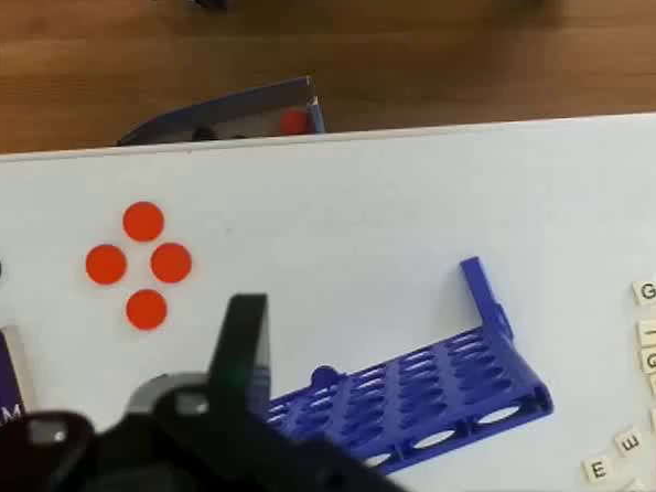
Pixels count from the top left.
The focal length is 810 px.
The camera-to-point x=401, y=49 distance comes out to 4.1 feet.
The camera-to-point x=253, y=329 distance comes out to 0.5 feet.
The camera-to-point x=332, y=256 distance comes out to 2.1 feet.
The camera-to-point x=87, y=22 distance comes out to 4.2 feet.
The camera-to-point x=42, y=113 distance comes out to 4.3 feet.
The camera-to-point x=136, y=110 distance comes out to 4.2 feet.
